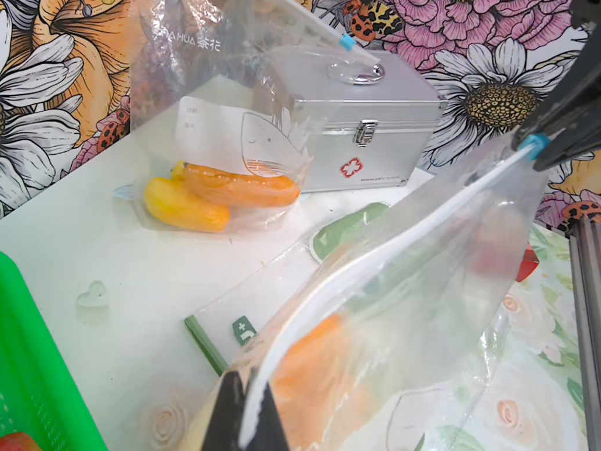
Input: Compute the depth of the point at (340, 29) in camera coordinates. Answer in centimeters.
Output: Approximately 73.9 cm.
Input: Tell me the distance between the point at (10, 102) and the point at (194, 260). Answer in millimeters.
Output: I'd say 283 mm.
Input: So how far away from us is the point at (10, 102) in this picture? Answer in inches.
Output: Close to 16.0 in.
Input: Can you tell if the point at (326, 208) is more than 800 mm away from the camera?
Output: No
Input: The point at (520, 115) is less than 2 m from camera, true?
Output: Yes
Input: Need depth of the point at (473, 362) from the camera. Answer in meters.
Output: Roughly 0.526 m.
